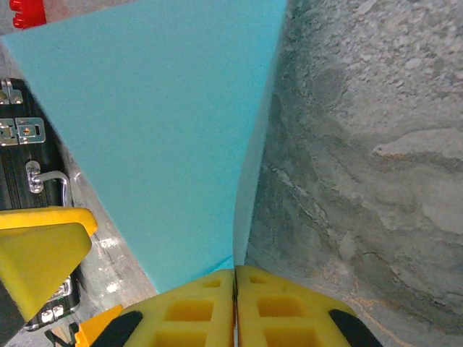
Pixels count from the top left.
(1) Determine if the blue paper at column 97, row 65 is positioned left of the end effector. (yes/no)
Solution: yes
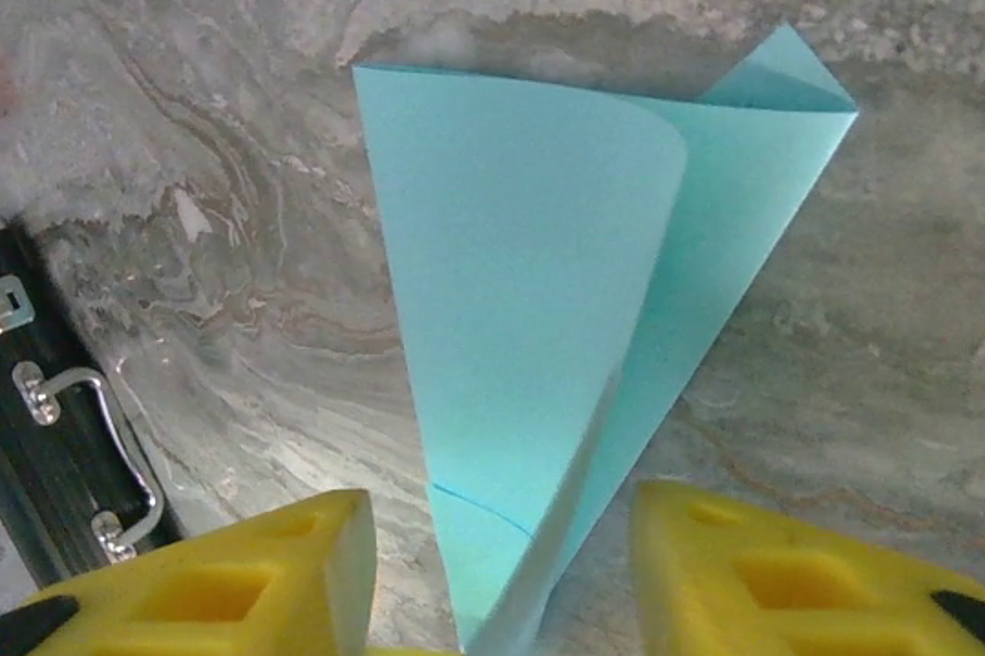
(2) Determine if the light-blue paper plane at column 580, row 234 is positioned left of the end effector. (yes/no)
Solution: no
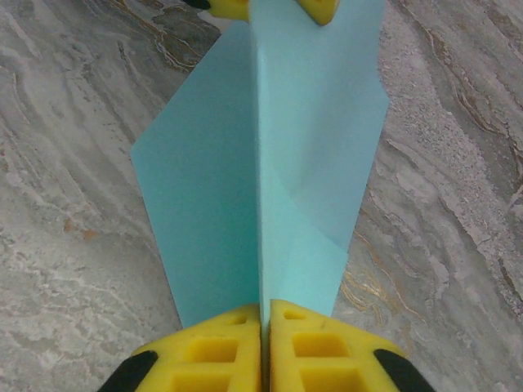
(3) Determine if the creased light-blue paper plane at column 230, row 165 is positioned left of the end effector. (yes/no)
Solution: yes
